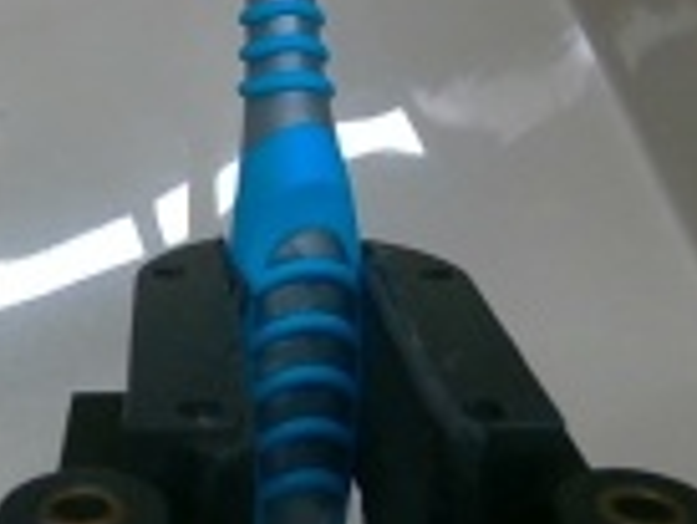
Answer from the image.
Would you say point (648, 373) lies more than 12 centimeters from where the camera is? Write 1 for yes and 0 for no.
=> 1
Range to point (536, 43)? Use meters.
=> around 0.174 meters
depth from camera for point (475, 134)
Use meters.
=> around 0.170 meters
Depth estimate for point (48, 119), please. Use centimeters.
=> around 15.9 centimeters
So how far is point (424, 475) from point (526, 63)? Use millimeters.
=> around 106 millimeters
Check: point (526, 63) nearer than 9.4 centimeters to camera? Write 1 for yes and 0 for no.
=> 0
